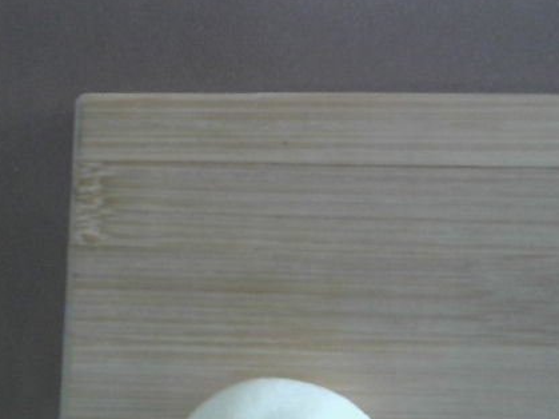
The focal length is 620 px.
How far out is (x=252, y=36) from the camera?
185mm

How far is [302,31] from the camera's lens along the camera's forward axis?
185 mm

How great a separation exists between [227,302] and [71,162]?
6.4cm

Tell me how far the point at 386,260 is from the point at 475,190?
30mm

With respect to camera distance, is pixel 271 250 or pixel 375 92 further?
pixel 375 92

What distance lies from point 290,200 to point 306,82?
0.041m

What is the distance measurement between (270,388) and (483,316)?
0.059 m

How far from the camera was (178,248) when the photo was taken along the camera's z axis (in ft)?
0.538

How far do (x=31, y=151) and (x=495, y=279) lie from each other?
136 millimetres

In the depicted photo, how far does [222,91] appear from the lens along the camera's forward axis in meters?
0.183

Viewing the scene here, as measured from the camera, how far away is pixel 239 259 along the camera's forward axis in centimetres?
16.4

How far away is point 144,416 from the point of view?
16.1cm

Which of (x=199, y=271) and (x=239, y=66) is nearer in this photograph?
(x=199, y=271)

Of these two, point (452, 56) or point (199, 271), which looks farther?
point (452, 56)

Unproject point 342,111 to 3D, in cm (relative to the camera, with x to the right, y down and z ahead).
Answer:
(1.7, -2.7, 16.8)

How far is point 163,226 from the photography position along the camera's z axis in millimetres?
164

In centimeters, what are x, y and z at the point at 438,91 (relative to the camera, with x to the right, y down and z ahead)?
(4.7, -3.5, 18.6)

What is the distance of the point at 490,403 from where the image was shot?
165 millimetres

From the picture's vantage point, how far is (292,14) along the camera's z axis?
18.6cm

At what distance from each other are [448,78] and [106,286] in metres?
0.116

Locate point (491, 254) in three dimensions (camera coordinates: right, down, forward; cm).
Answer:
(5.5, 1.2, 16.7)
